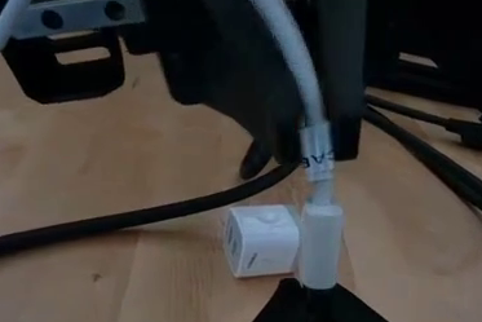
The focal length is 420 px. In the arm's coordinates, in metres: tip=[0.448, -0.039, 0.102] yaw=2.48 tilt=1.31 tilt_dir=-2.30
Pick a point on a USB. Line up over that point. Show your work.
USB: at (318, 241)
Spot straight below the gripper: (305, 298)
Offset right in the image ≈ -0.004 m
Offset up in the image ≈ -0.004 m
Image right, in the arm's axes = (cos(yaw), sin(yaw)) = (cos(2.48), sin(2.48)) = (-0.789, 0.614)
Image up, in the arm's axes = (-sin(yaw), cos(yaw)) = (-0.614, -0.789)
Move = offset right × image right + offset up × image up = -0.004 × (-0.789, 0.614) + (-0.004) × (-0.614, -0.789) = (0.006, 0.001) m
New position = tip + move = (0.448, -0.039) + (0.006, 0.001) = (0.454, -0.038) m
Distance to move = √(0.006² + 0.001²) = 0.006 m
Already lined up (within 0.02 m)? 0.006 < 0.02, so yes
